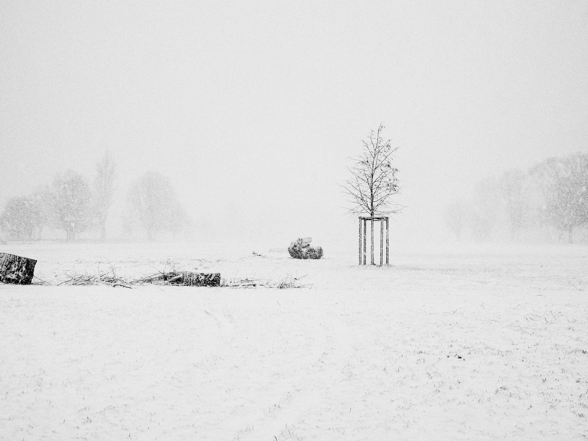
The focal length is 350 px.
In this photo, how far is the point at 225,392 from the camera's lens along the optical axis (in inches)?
199

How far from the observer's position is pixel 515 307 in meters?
9.36

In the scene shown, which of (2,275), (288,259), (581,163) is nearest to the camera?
(2,275)

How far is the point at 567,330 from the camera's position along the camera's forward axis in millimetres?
7266

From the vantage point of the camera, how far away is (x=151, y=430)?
13.6 feet

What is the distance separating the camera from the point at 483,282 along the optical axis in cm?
1446

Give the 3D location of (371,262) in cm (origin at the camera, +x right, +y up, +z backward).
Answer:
(510, -272, -2292)

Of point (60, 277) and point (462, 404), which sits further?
point (60, 277)

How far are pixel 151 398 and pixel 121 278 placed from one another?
10322 mm

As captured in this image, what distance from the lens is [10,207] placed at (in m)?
62.8

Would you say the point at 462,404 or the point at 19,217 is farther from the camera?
the point at 19,217

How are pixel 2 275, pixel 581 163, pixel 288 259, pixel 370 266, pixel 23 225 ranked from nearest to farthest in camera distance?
pixel 2 275, pixel 370 266, pixel 288 259, pixel 581 163, pixel 23 225

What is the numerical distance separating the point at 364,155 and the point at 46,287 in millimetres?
20678

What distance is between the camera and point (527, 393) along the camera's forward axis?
4.82m

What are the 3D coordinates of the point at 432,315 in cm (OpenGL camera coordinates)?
(342, -233, -861)

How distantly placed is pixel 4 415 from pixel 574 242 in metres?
75.3

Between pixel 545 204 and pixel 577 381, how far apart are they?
6361 cm

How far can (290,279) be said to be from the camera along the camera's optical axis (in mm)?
15304

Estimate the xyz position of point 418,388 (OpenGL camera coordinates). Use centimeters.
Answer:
(180, -243, -506)

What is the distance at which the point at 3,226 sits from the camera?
6433 cm

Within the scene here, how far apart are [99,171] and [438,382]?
70.0m

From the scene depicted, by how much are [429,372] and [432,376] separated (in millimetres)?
141

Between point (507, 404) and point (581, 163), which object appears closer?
point (507, 404)
